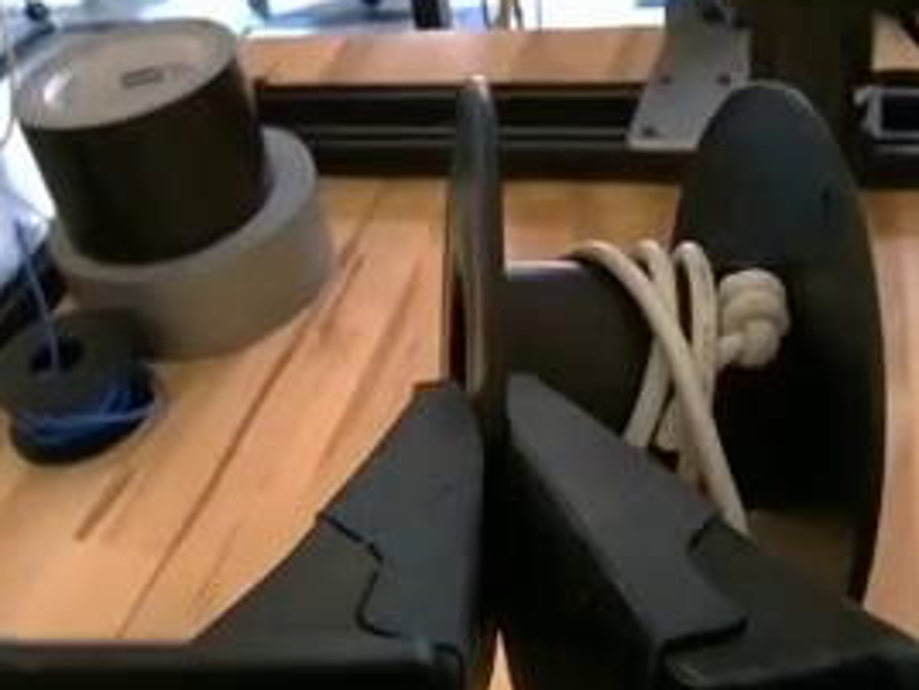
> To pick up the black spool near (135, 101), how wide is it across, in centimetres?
9.8 cm
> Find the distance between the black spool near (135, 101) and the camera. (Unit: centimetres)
48.0 cm
